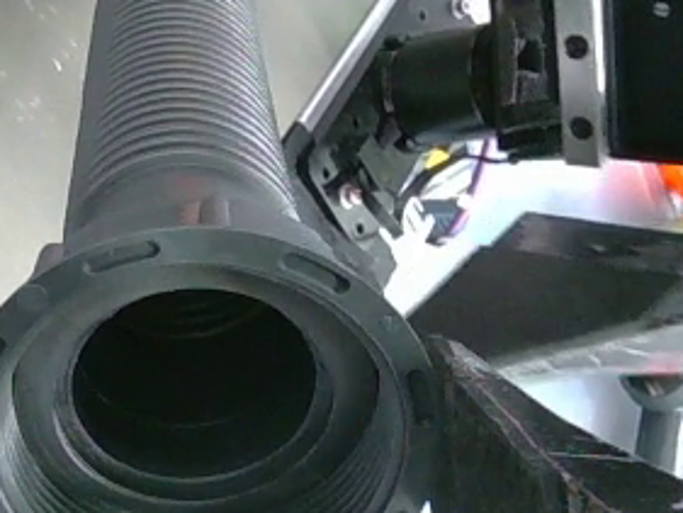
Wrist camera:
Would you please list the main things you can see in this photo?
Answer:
I can see a ribbed hose with a round open end, a black cylinder, a metal strip with holes, some thin wires and several dark, angular parts.
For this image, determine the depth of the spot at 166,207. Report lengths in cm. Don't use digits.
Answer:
thirteen centimetres
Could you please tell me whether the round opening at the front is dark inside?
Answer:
Yes, it is dark inside.
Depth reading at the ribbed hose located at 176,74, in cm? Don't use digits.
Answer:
nineteen centimetres
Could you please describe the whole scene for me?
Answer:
A dark grey ribbed hose with a wide, round, open end fills much of the left side of the view. To the right are dark mechanical parts, including a black cylinder next to a metal strip with holes, and some thin wires. A pale surface shows at the upper left, and a brightly lit area shows between the parts on the right.
